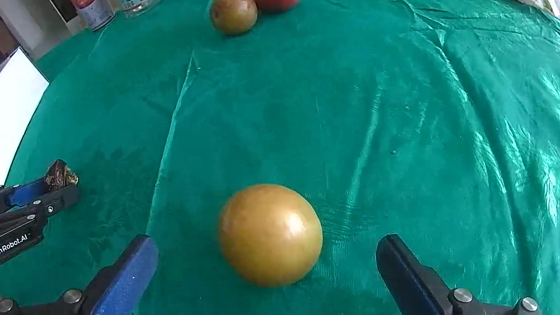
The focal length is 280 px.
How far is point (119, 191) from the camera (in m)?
0.189
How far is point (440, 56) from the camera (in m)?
0.183
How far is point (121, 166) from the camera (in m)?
0.202
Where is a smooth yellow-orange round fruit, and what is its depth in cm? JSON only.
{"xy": [270, 228], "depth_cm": 10.4}
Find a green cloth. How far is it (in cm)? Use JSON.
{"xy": [426, 107], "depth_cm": 16.2}
